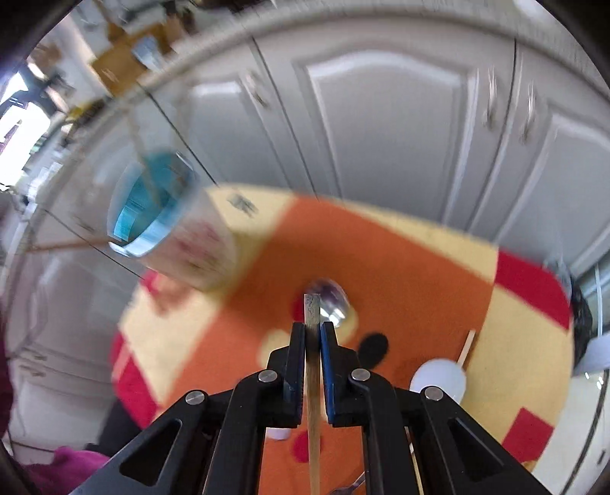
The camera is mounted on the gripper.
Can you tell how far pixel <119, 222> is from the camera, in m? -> 0.206 metres from the camera.
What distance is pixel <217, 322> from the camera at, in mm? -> The depth is 250 millimetres.
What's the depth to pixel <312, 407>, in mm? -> Looks like 107 millimetres.
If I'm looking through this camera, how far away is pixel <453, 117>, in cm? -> It's 27.7 centimetres away.
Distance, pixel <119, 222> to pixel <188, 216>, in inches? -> I'd say 4.4 inches.
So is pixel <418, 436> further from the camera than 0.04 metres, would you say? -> yes
